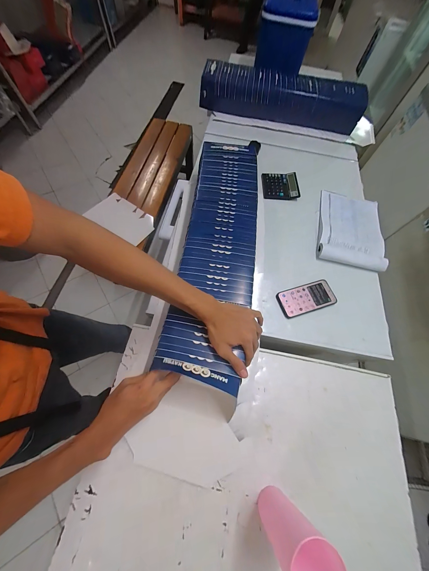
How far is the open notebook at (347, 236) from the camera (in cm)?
71.0
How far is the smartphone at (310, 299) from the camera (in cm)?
59.5
